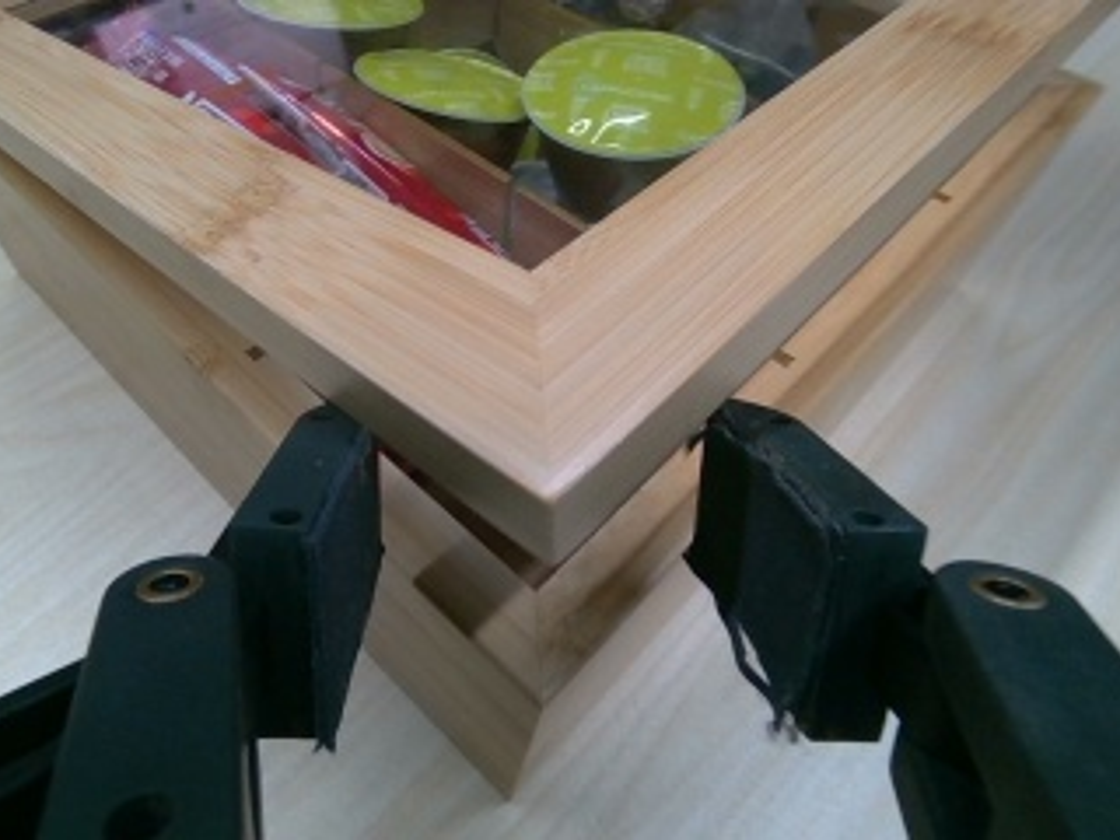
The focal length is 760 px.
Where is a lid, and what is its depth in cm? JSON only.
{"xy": [631, 92], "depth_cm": 18.3}
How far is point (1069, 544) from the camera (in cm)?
20.6
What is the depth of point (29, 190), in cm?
17.4
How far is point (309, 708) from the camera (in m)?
0.08
